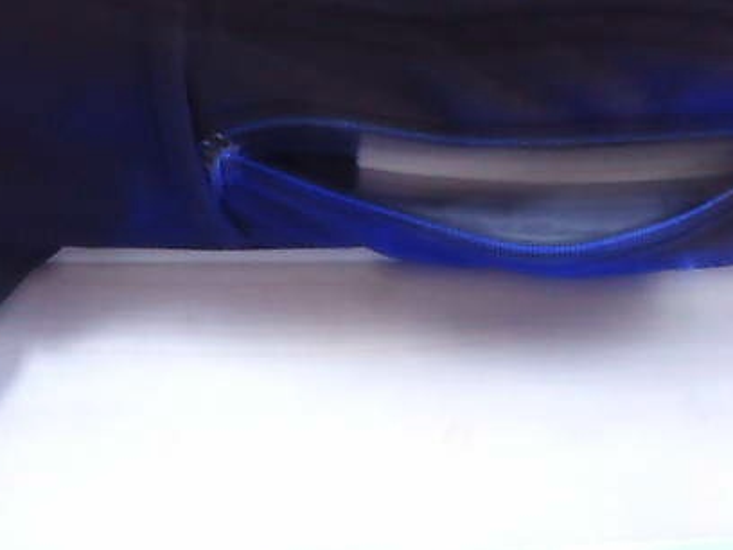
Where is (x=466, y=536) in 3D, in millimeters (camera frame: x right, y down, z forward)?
(34, 88, 270)

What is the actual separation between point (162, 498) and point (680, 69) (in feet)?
0.730

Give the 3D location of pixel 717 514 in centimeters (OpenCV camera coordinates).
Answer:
(12.4, 8.5, 28.6)

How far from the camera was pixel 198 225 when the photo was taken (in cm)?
28.3

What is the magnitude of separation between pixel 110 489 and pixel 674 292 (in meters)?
0.270

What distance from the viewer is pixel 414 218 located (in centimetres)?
27.3

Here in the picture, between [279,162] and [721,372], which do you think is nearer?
[279,162]

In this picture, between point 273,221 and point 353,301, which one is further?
point 353,301

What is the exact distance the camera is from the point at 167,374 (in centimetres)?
32.0

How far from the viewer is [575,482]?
0.293 meters

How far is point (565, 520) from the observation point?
0.279 meters

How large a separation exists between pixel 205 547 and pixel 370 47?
0.561ft

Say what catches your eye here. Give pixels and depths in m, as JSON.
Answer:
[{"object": "book", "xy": [559, 168], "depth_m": 0.280}]

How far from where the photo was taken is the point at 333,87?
261 millimetres

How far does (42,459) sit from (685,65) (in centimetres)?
25.4

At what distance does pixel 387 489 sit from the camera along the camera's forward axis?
0.929 ft

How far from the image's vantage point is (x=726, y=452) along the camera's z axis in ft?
1.019
